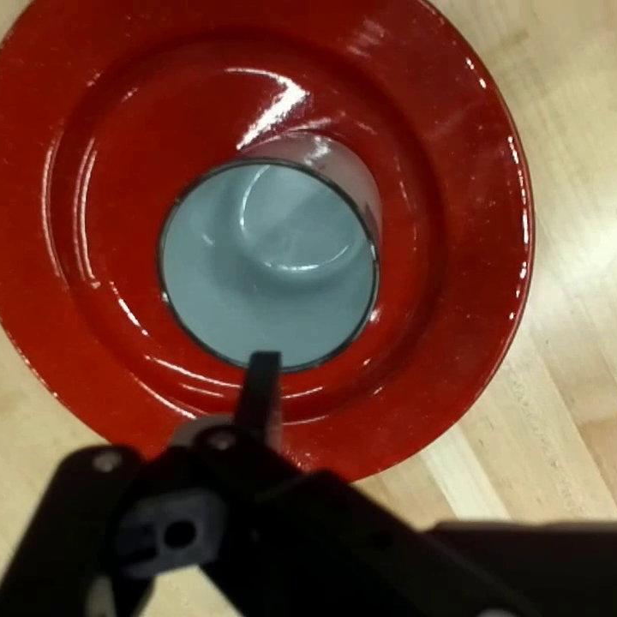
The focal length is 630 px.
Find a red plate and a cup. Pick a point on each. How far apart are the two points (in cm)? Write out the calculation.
Red plate: at (21, 172), depth ≈ 28.6 cm
Cup: at (269, 275), depth ≈ 29.3 cm
Offset across the image ≈ 12.1 cm
Depth offset = 29.3 − 28.6 = 0.7 cm
Total distance = √(offset across the image² + depth offset²) = √(12.1² + 0.7²) = 12.1 cm
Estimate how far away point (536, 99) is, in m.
0.266
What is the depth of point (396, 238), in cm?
28.8
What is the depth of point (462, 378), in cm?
29.8
